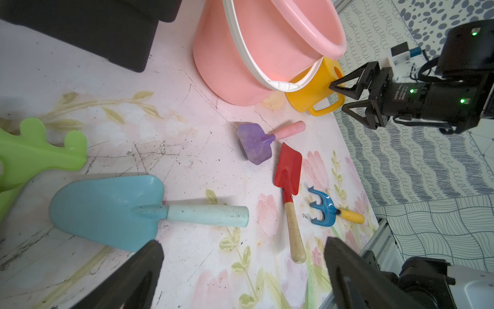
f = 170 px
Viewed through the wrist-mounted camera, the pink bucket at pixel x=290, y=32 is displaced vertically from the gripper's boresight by 11 cm up.
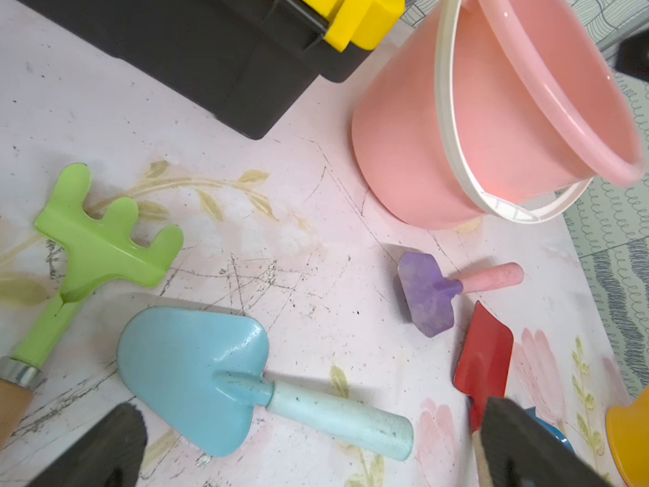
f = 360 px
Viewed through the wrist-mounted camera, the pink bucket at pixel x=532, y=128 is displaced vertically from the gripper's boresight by 3 cm up.
